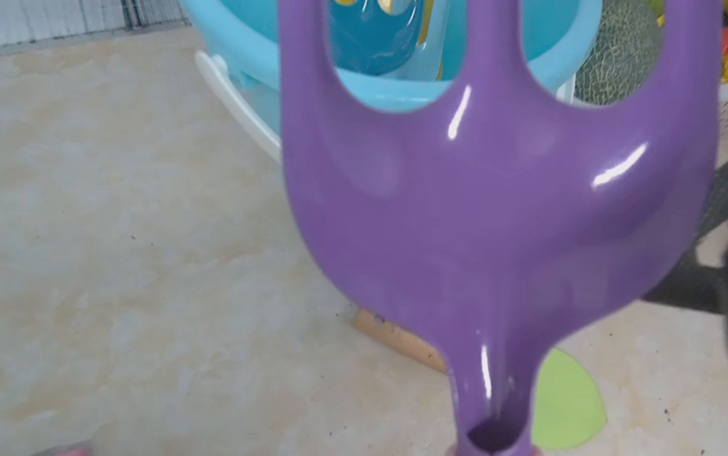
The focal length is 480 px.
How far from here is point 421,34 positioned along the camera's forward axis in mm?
345

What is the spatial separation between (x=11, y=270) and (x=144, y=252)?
78mm

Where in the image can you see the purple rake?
[489, 205]

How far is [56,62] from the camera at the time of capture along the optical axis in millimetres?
493

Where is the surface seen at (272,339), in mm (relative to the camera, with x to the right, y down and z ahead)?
(-59, 73, 344)

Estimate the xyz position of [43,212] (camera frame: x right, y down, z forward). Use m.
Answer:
(-0.216, -0.004, 0.408)

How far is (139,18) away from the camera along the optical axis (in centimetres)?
54.5

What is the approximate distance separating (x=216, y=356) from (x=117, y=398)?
0.192 ft

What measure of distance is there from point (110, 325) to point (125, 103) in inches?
7.49

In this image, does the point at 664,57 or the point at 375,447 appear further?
the point at 375,447

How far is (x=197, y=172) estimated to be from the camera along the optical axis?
42.8cm

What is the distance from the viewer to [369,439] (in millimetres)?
301

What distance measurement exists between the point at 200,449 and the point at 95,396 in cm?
7.2

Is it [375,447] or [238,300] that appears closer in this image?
[375,447]

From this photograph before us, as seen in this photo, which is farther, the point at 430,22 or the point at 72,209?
the point at 72,209

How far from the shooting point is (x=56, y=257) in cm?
38.6

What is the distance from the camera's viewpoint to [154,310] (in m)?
0.36

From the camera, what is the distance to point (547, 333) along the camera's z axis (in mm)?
68
